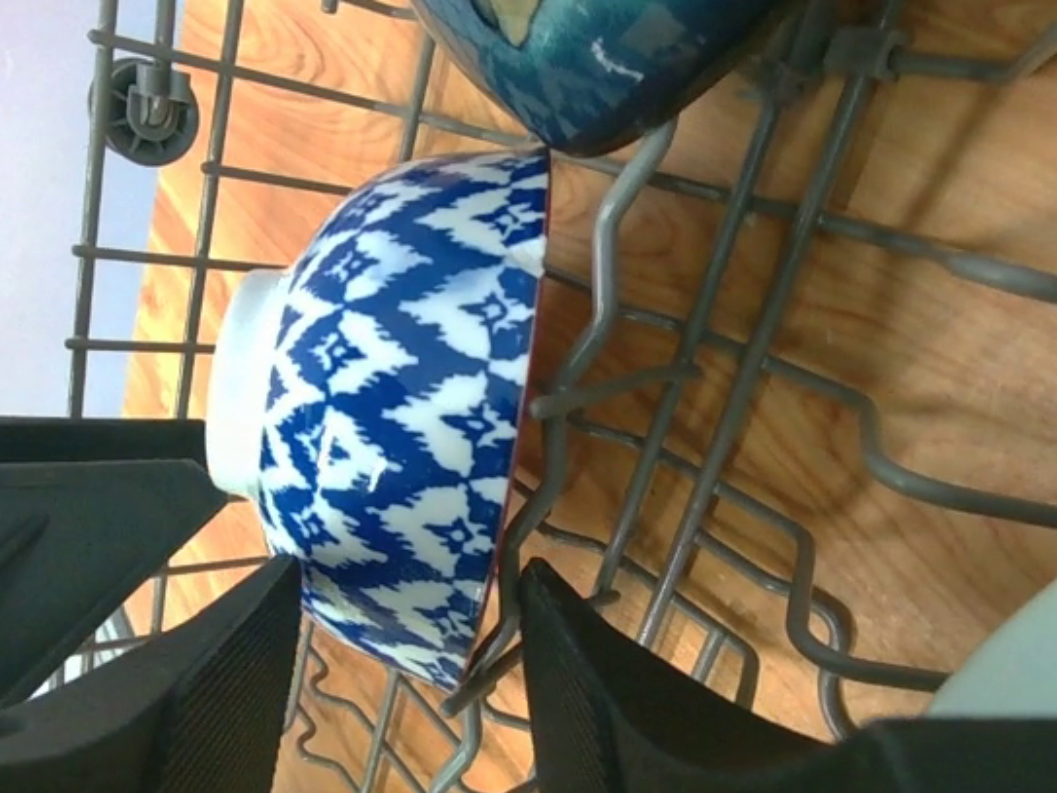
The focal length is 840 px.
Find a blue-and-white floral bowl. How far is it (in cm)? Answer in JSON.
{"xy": [372, 345], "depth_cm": 13.3}
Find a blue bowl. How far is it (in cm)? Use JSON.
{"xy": [596, 67], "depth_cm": 11.1}
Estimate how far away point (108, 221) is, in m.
0.52
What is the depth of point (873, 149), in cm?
15.5
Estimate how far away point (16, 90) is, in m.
0.45
